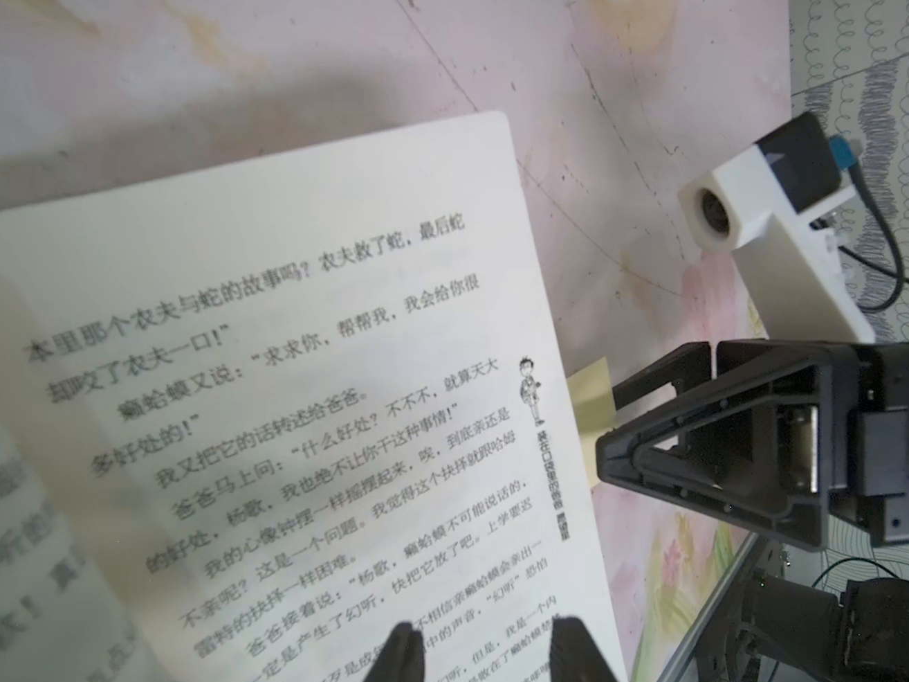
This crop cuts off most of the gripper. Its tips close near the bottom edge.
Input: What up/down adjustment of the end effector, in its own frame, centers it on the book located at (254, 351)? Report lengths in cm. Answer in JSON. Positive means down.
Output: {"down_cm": -4.5}
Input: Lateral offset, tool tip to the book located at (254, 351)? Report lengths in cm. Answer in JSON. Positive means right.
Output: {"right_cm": -5.5}
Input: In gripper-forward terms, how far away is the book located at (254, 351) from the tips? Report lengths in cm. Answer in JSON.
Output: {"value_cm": 3.8}
